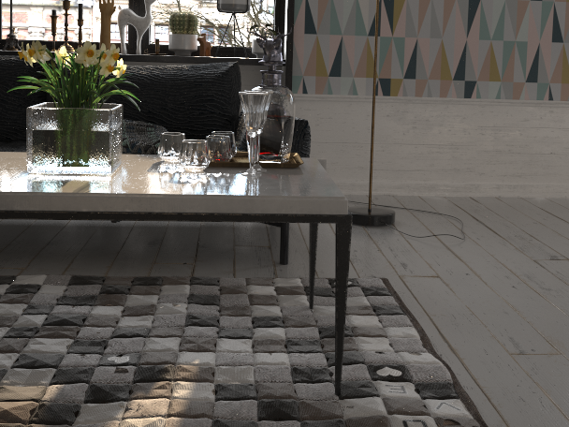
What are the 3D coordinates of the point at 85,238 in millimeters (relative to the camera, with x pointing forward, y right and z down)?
(3702, -872, 105)

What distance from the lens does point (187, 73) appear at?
3.74 meters

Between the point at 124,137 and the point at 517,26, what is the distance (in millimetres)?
2659

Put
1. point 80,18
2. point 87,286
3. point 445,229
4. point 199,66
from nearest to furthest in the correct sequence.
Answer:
point 87,286 → point 199,66 → point 445,229 → point 80,18

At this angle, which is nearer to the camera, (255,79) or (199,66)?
(199,66)

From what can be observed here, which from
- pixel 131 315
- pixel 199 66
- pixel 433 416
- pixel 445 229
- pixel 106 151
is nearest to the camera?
pixel 433 416

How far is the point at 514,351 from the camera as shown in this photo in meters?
2.45

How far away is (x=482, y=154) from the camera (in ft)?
16.4

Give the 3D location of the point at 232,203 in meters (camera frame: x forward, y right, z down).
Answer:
(1.96, -0.12, -0.02)

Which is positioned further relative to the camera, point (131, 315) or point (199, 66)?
point (199, 66)

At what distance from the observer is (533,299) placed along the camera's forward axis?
2965 mm

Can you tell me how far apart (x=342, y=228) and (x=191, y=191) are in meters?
0.37

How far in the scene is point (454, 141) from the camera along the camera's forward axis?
4959 mm

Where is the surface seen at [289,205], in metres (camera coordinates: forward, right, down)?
(1.97, 0.01, -0.02)

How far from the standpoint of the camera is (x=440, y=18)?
481 cm

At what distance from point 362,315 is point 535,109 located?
2.76 metres

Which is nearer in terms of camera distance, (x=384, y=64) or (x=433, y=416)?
(x=433, y=416)

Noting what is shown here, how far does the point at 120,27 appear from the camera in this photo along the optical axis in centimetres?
478

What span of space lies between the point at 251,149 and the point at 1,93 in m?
1.84

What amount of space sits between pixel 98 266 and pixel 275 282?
0.71m

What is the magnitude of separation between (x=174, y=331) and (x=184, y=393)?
47 cm

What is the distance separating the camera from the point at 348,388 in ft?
6.90

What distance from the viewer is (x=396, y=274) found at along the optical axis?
3.23 metres
